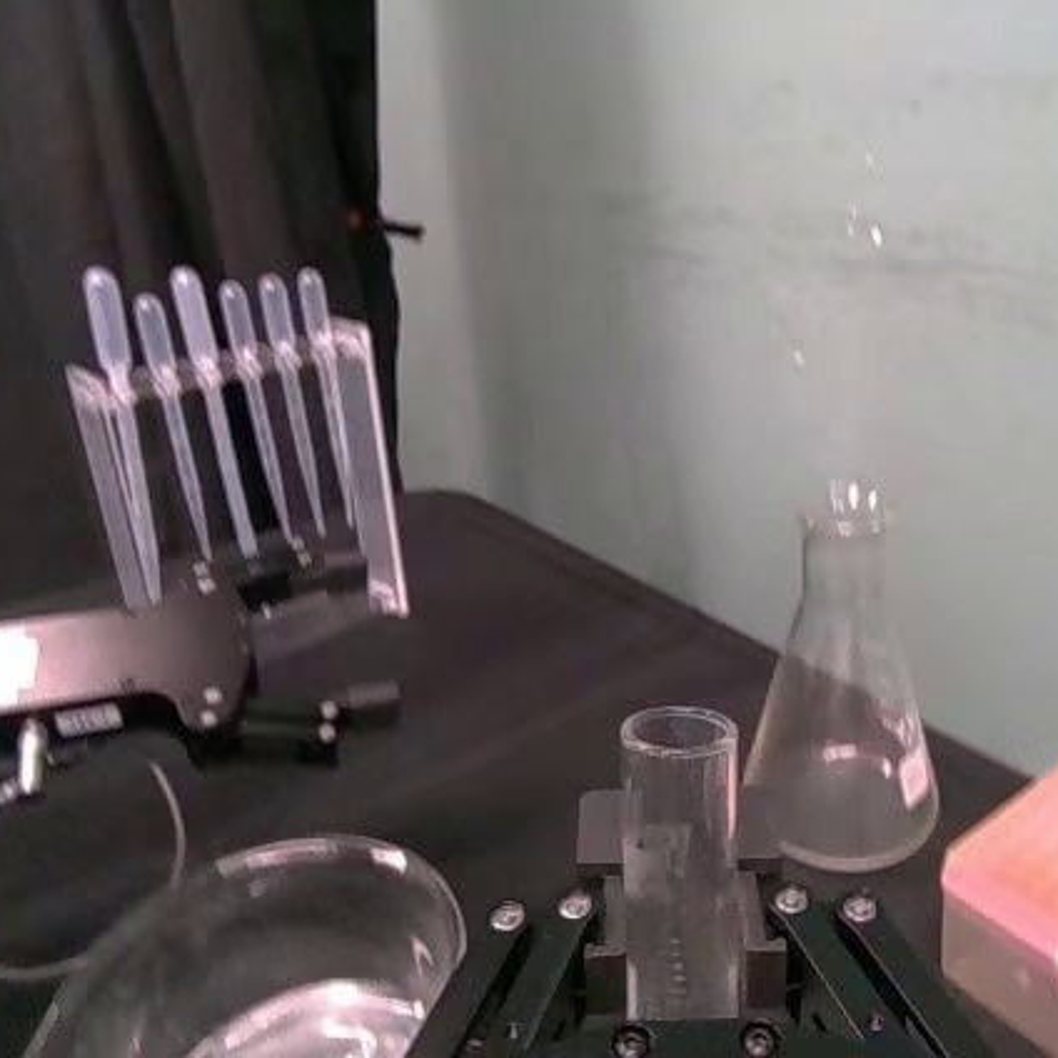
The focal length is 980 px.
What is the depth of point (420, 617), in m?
0.651
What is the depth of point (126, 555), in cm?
54.8
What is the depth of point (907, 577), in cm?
83.4
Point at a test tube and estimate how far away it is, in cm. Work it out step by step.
Position in the image: (682, 889)
Edges: (625, 864), (735, 861)
Span in the image = √((735 − 625)² + (864 − 861)²) = 110 px
Real span ≈ 1.7 cm
Depth = focal length × real span ÷ span in the image = 980 × 1.7 ÷ 110 = 15.1 cm
